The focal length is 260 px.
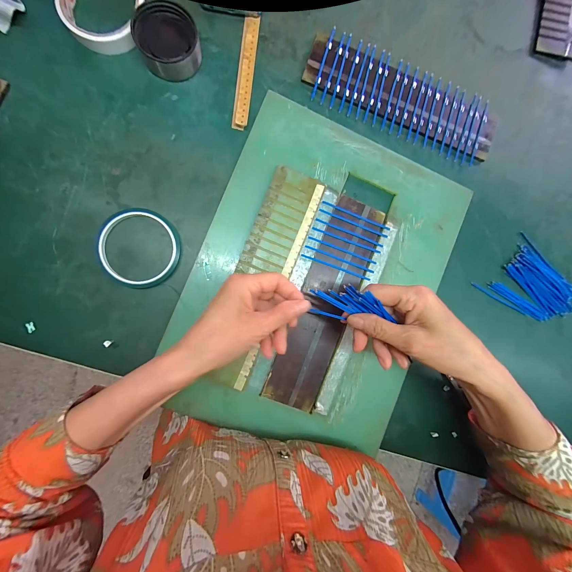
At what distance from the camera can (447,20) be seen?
1.109ft

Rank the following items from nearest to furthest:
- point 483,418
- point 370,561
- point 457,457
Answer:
point 370,561 < point 483,418 < point 457,457

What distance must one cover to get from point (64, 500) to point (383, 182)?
45.9cm

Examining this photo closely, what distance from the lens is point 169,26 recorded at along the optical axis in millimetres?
282

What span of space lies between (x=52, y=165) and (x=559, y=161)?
65.2 cm

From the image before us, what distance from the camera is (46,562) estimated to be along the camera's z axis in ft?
0.600

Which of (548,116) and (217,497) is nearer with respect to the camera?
(217,497)

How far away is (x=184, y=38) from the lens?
0.960ft

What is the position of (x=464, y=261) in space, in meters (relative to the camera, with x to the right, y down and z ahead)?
(0.239, -0.034, 0.346)

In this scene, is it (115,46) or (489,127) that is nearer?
(115,46)

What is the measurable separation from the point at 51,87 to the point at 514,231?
602mm

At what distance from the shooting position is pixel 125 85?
0.296 meters

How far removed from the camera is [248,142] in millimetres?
313

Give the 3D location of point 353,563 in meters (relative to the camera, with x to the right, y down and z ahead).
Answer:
(0.048, 0.196, 0.182)

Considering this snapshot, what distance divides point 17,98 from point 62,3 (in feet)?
0.362

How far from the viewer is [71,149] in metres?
0.291

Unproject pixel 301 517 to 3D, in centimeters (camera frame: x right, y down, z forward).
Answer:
(1.2, 18.2, 20.3)

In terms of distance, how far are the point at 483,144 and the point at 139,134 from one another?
438mm

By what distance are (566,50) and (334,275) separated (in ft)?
1.465

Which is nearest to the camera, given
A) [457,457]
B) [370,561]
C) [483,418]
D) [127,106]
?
[370,561]

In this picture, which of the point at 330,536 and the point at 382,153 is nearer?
the point at 330,536

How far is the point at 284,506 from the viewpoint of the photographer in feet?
0.680

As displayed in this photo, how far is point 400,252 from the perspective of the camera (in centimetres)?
33.5
